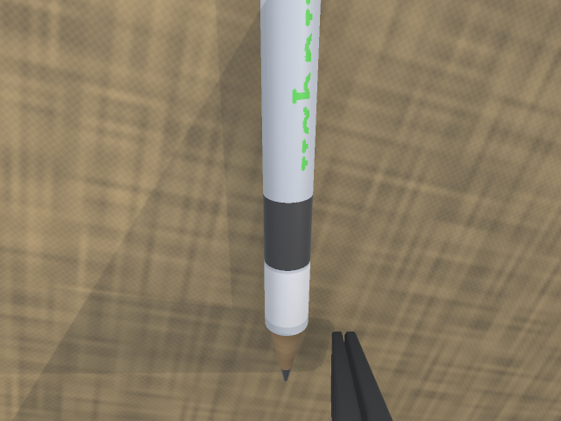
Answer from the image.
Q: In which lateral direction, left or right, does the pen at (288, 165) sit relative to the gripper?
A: Left, I think.
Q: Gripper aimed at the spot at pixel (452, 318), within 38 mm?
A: yes
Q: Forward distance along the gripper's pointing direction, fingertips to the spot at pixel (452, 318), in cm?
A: Estimated 0.5 cm.
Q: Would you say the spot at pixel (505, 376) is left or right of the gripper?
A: Right, as far as I can tell.
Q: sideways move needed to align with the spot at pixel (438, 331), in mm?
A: 21 mm to the right, roughly.
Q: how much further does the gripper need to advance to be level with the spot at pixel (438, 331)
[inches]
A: 0.2 in in the pointing direction.
